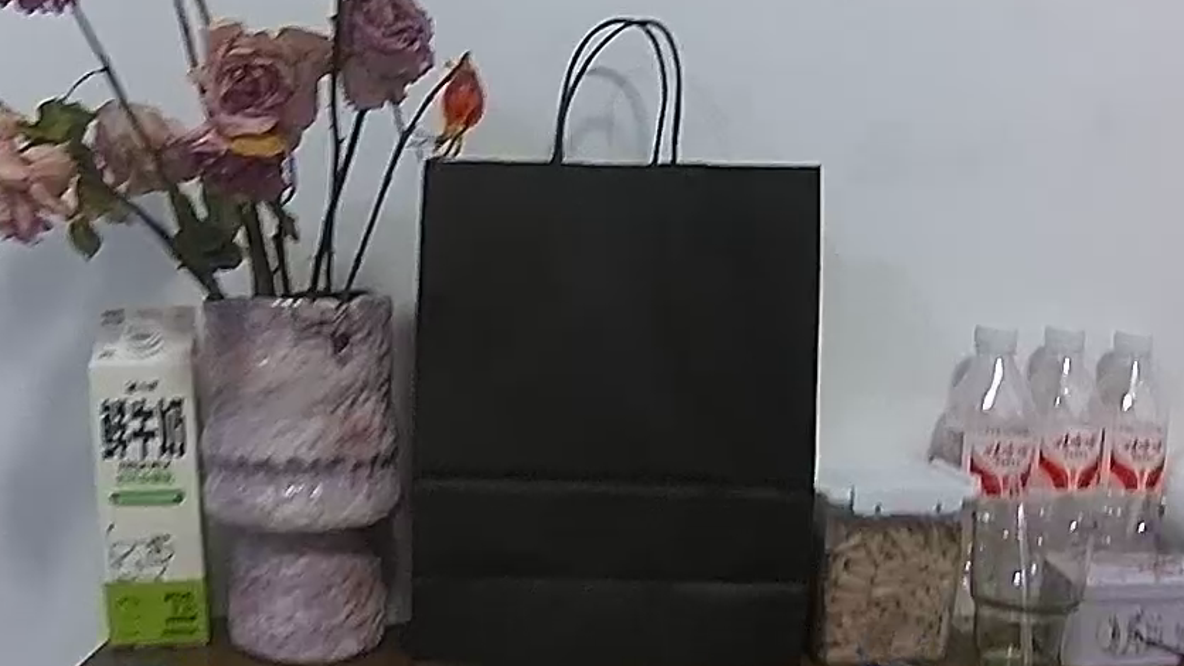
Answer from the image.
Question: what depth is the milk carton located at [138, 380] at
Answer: I'd estimate 67.7 centimetres.

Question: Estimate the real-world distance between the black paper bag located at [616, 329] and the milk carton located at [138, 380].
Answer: Best guess: 31.7 centimetres.

